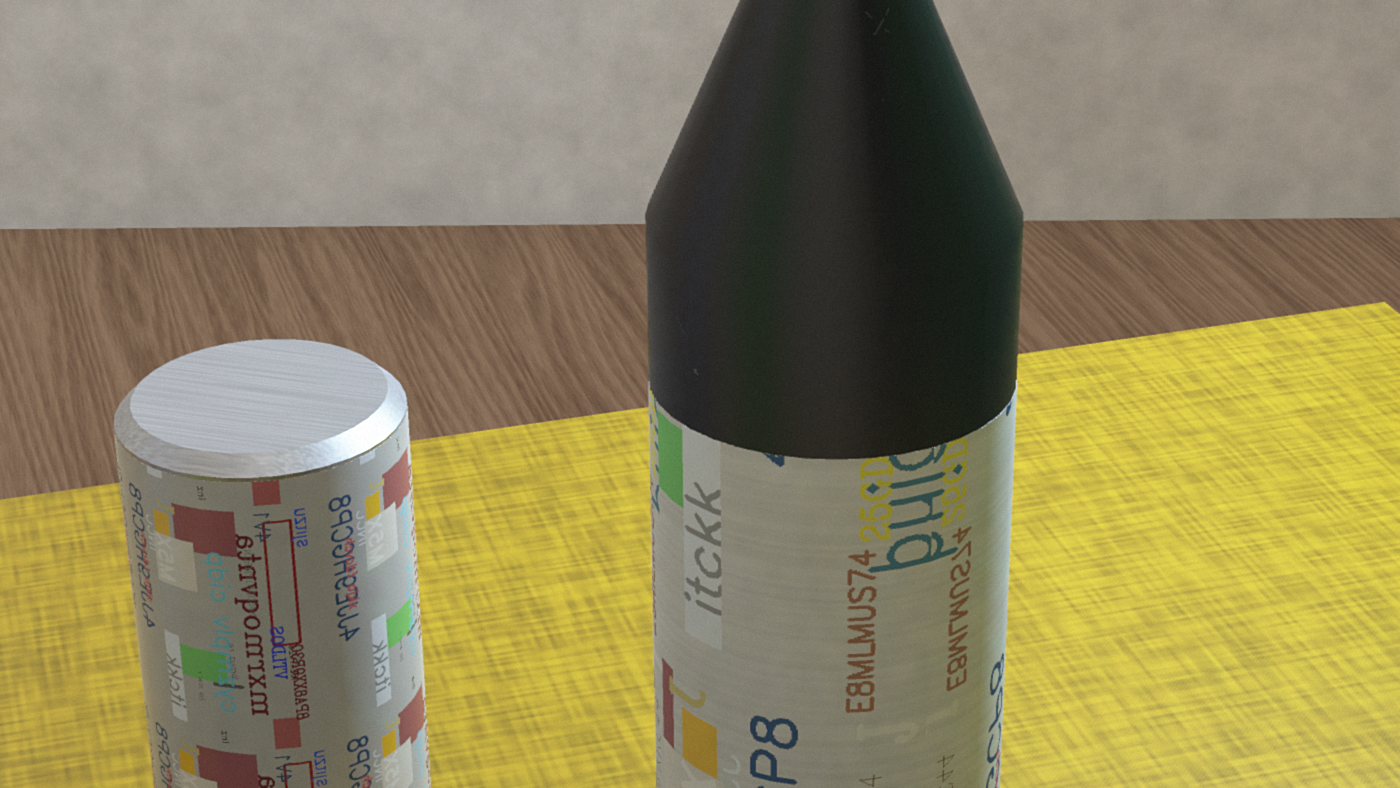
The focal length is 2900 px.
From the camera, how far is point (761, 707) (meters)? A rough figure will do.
0.6
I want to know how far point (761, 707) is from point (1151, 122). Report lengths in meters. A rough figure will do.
2.5
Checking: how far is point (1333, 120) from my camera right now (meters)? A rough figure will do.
3.0
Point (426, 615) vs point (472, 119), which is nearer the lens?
point (426, 615)
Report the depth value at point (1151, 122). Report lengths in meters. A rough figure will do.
3.0
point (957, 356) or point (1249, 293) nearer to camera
point (957, 356)
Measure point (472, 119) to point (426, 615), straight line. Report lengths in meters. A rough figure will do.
2.2
